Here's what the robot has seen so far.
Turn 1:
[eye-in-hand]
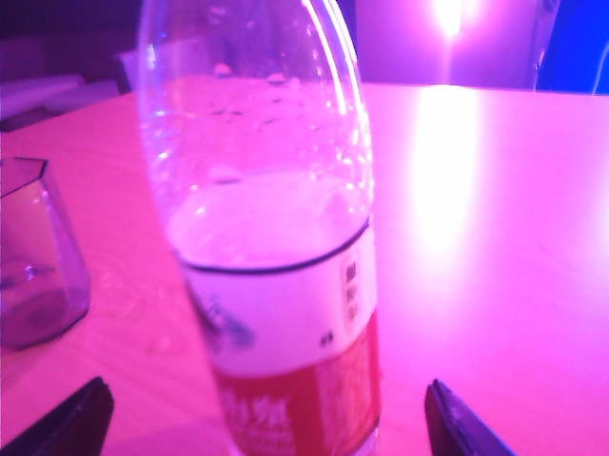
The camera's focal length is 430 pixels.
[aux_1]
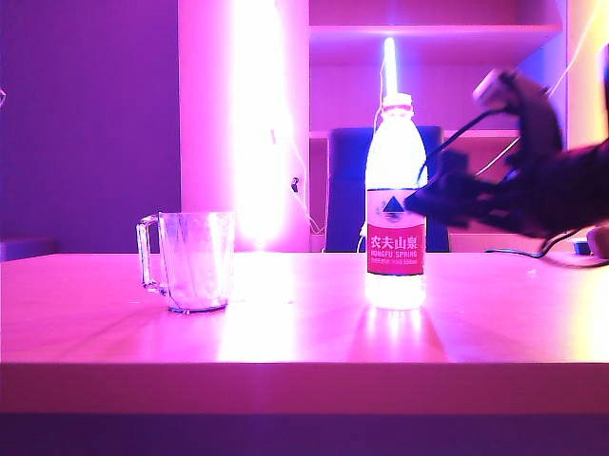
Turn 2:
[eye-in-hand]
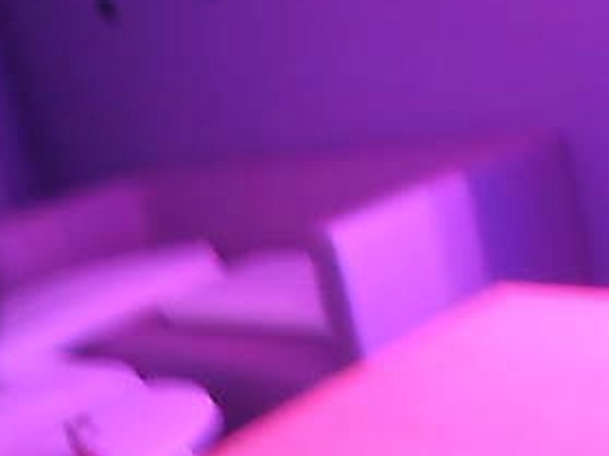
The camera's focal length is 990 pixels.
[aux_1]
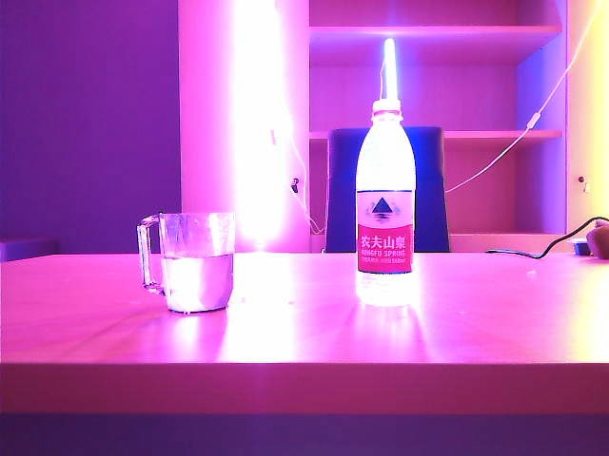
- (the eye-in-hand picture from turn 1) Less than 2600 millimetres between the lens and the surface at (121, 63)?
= Yes
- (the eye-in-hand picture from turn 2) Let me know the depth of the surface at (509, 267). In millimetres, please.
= 2171
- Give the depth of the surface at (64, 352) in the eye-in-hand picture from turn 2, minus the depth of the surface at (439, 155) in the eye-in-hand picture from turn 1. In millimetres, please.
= 2024
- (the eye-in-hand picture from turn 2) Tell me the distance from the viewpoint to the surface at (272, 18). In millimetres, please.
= 2662
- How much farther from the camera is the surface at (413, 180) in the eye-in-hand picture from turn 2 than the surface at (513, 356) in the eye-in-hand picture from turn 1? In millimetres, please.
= 1926
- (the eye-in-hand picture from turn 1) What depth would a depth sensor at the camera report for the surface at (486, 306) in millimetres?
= 277
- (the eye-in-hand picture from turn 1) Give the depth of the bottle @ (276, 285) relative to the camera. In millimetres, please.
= 119
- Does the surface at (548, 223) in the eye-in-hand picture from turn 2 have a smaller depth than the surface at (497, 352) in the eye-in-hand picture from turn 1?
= No
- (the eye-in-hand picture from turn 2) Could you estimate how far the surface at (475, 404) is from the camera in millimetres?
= 949
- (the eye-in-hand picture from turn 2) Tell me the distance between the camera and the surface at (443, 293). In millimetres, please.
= 2081
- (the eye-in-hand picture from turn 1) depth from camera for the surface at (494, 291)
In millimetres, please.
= 289
